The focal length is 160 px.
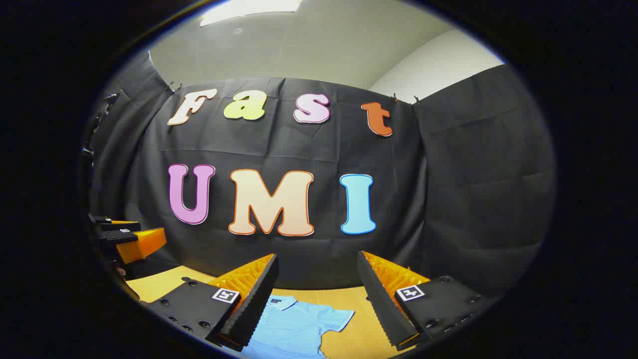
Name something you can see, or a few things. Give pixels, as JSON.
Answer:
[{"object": "shirt", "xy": [292, 326]}]

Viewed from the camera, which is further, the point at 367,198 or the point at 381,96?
the point at 381,96

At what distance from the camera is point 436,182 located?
763mm

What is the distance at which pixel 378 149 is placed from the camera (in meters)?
0.83

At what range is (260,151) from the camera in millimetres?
679

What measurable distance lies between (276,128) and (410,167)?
31.18 inches

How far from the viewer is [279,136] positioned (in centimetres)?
72.9

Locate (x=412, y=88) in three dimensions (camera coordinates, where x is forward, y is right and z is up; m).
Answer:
(1.299, 1.093, 1.270)

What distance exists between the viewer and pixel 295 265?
0.59 metres

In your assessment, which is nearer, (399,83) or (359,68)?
(399,83)

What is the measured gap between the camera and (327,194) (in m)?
0.69

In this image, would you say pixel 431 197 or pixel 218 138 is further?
pixel 431 197

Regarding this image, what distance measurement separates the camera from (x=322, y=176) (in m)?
0.71

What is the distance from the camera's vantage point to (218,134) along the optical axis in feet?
2.10

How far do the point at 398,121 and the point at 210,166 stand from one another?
119.7cm

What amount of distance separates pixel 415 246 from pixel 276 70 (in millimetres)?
2962

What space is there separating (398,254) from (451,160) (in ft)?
2.25

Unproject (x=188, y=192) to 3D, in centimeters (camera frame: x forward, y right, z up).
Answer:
(54.3, -59.9, -4.8)
